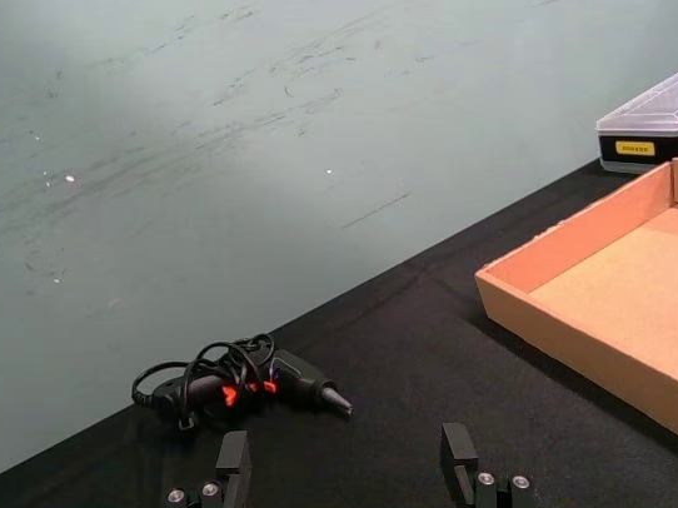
Input: Would you say point (8, 192) is behind point (165, 457), depth-wise, from the camera's view?
Output: Yes.
Input: Would you say point (297, 398) or point (662, 33) is farther from the camera?
Output: Point (662, 33).
Input: I need the depth offset of point (44, 4) relative to point (508, 287), please. Give it in inches.
Output: About 8.8 inches.
Input: Find the depth of point (124, 33). Give it in inches.
Output: About 23.1 inches.
